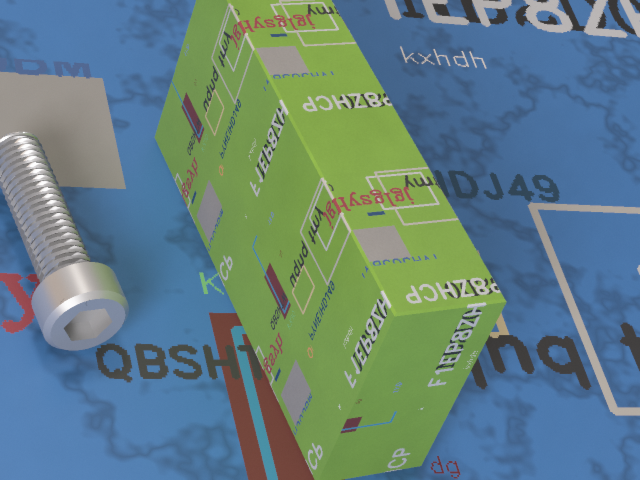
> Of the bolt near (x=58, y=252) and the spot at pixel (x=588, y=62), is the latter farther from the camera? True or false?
true
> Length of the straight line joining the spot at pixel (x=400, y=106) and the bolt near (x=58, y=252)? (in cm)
20.3
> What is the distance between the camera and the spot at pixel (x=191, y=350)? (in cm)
67.9
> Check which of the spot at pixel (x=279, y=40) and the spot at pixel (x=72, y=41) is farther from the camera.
spot at pixel (x=72, y=41)
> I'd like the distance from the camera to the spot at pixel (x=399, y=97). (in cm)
81.3
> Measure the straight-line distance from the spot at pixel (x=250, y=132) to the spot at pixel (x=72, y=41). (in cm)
13.8
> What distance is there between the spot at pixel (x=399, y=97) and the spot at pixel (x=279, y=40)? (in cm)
15.1
